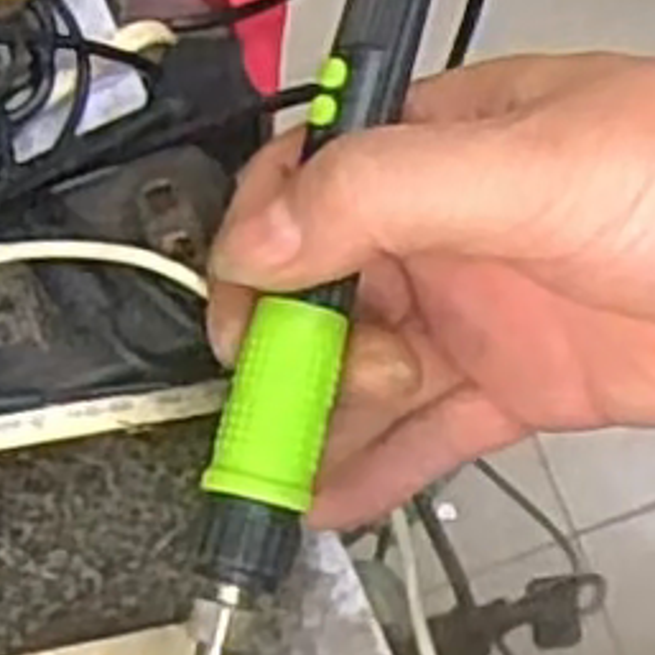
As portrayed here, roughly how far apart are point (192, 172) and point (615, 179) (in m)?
0.126

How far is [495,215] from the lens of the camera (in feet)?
0.938

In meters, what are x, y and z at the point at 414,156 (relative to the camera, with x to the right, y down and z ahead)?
(0.016, -0.031, 0.286)

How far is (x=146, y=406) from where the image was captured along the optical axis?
0.368 metres

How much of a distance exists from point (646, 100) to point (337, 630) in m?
0.161

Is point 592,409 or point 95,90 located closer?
point 592,409

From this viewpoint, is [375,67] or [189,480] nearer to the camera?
[375,67]

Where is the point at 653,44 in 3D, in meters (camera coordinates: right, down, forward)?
(0.271, -0.235, 1.297)

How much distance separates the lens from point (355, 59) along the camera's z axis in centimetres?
32.1

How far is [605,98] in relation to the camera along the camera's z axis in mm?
294

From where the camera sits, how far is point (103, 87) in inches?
16.62

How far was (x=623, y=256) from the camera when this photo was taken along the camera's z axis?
0.286 metres

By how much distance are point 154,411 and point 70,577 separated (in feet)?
0.142

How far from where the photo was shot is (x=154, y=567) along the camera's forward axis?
1.209 ft

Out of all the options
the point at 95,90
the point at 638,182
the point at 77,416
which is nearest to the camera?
the point at 638,182

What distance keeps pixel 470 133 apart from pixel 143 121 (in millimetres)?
134

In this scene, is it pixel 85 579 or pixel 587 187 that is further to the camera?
pixel 85 579

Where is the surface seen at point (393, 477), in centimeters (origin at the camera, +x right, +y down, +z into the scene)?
(1.6, 3.5, 37.1)

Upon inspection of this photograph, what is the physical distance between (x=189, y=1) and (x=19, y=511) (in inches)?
12.18

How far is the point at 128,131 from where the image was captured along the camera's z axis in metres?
0.398

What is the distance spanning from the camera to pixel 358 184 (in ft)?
0.939

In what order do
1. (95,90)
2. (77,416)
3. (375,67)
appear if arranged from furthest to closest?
(95,90), (77,416), (375,67)
